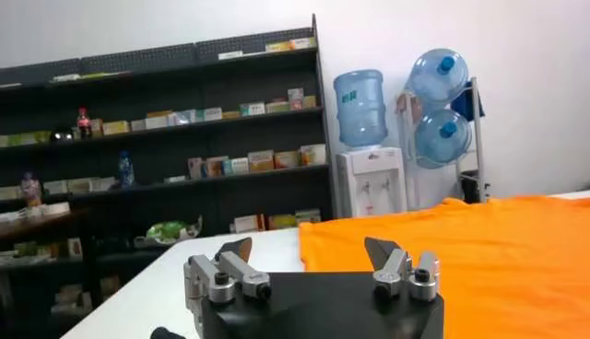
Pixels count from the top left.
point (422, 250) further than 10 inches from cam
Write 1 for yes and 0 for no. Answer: 1
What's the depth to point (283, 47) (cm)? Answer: Looking through the camera, point (283, 47) is about 170.7 centimetres away.
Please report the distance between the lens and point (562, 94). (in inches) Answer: The estimated depth of point (562, 94) from the camera is 74.4 inches.
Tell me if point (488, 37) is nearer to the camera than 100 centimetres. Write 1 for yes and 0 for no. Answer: 0
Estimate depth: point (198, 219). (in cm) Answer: The camera sees point (198, 219) at a depth of 191.1 centimetres.
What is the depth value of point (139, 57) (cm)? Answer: Looking through the camera, point (139, 57) is about 187.0 centimetres away.
